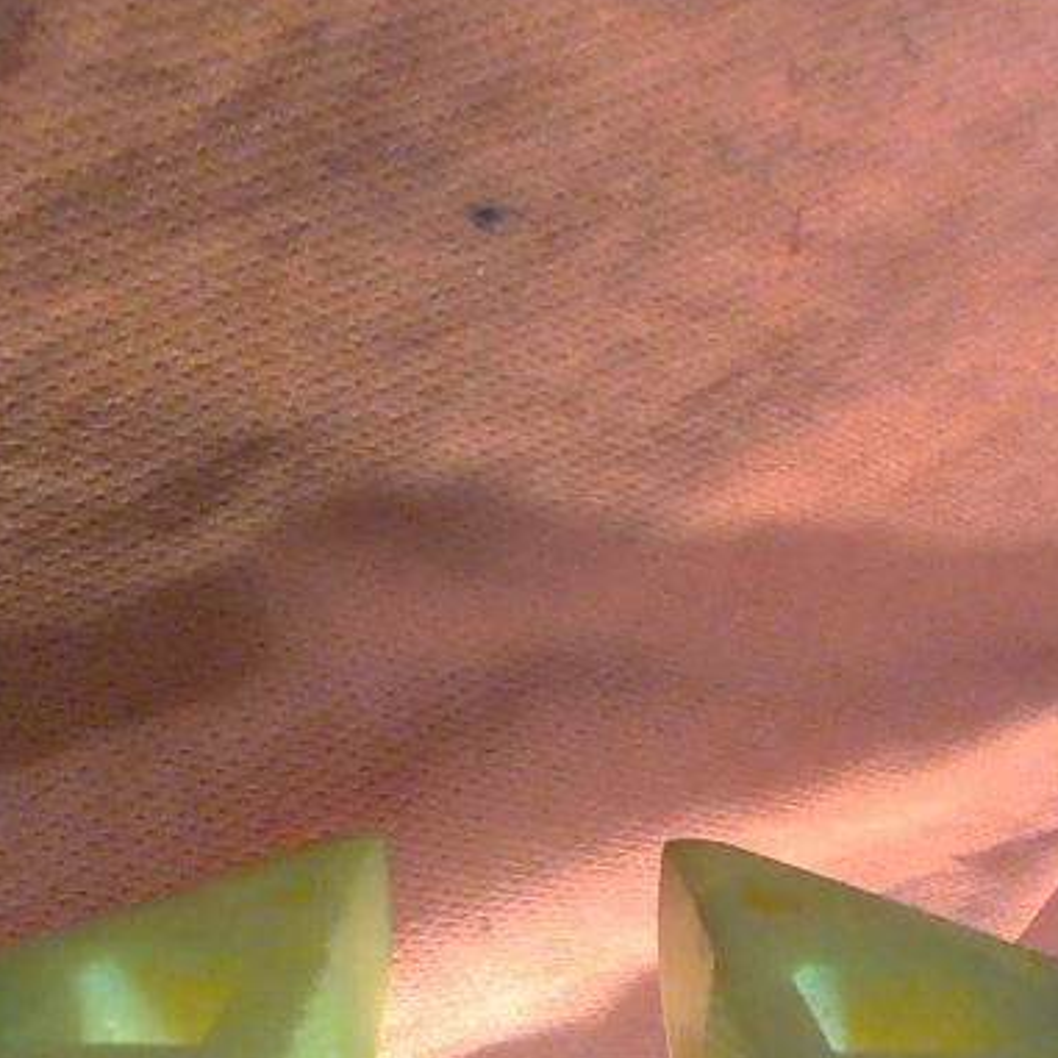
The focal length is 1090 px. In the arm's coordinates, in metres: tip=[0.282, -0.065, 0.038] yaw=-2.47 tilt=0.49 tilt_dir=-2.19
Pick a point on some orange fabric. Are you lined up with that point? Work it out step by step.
Orange fabric: pixel (862, 487)
Spot straight below the gripper: (408, 743)
Gap right in the image: about 0.060 m
Gap up in the image: about 0.020 m
Image right, in the arm's axes = (cos(yaw), sin(yaw)) = (cos(-2.47), sin(-2.47)) = (-0.783, -0.622)
Image up, in the arm's axes = (-sin(yaw), cos(yaw)) = (0.622, -0.783)
Move = gap right * image right + gap up * image up = 0.060 * (-0.783, -0.622) + 0.020 * (0.622, -0.783) = (-0.035, -0.053) m
New position = tip + move = (0.282, -0.065) + (-0.035, -0.053) = (0.247, -0.118) m
Distance to move = sqrt((-0.035)^2 + (-0.053)^2) = 0.064 m
Lined up (within 0.02 m)? 0.064 >= 0.02, so no
